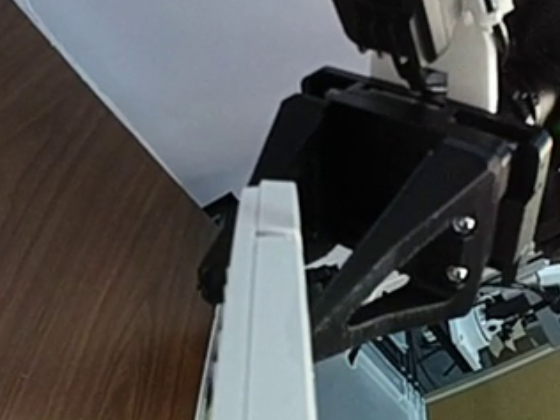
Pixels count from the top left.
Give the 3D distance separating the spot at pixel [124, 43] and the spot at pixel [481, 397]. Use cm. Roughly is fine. 282 centimeters
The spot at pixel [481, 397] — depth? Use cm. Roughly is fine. 292 centimeters
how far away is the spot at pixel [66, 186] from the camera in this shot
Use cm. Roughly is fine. 54 centimeters
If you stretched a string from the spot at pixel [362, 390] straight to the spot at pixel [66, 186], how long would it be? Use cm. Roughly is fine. 57 centimeters
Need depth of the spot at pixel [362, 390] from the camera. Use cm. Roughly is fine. 89 centimeters
